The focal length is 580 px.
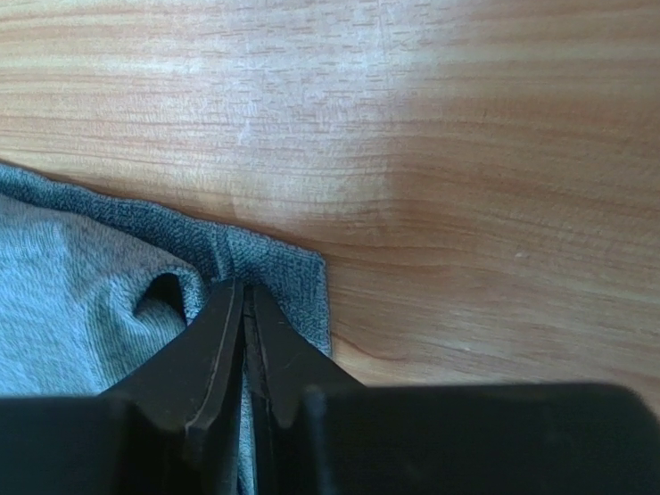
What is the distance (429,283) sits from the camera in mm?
127

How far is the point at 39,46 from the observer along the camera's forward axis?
0.136m

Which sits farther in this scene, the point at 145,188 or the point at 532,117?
the point at 145,188

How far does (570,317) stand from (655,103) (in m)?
0.044

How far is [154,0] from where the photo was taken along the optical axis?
4.51 inches

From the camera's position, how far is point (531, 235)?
0.363ft

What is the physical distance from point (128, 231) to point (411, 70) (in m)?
0.095

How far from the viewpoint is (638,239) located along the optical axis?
0.103 metres

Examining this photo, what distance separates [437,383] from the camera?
0.143 meters

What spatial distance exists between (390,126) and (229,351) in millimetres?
51

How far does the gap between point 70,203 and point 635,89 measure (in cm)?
14.3

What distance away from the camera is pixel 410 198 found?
11.7cm

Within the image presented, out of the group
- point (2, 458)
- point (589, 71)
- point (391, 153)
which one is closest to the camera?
point (2, 458)

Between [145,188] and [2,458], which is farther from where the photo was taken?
[145,188]

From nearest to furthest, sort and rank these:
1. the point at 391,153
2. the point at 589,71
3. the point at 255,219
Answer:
the point at 589,71 → the point at 391,153 → the point at 255,219

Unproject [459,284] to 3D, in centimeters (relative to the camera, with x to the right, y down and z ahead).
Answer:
(2.6, 0.7, 12.4)

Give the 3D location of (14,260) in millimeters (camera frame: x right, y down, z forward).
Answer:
(-97, 4, 166)

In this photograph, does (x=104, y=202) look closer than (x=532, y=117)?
No

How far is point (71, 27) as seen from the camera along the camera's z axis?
12.8 cm

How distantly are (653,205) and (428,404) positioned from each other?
0.263ft

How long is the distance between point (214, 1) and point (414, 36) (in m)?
0.040

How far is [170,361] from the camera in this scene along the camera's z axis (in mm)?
89

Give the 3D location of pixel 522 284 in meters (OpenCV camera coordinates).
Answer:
(0.037, 0.007, 0.117)
